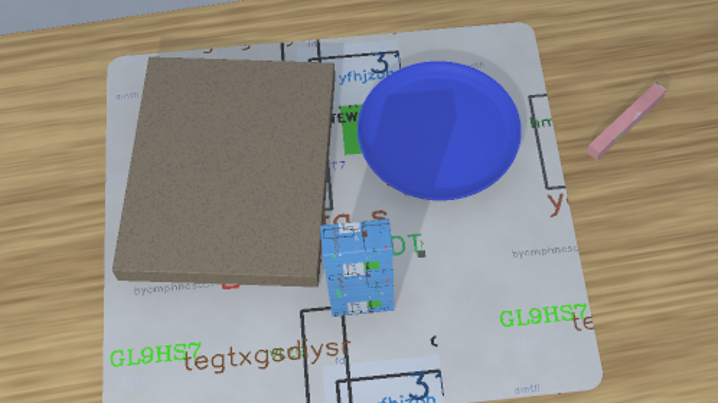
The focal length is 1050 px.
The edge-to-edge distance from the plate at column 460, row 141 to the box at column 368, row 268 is 8.6 centimetres.
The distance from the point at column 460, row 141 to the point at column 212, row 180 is 24.0 centimetres.
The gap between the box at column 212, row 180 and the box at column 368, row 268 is 1.1 centimetres.
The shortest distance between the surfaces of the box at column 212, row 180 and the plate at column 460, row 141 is 2.6 centimetres.
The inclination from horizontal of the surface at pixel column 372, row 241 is 0°.
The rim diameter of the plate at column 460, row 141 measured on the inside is 15.5 centimetres.
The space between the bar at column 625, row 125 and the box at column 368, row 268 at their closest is 23.6 centimetres.
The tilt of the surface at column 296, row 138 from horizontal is 0°.
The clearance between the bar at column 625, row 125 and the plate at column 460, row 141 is 6.5 centimetres.
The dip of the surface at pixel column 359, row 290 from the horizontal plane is 90°.
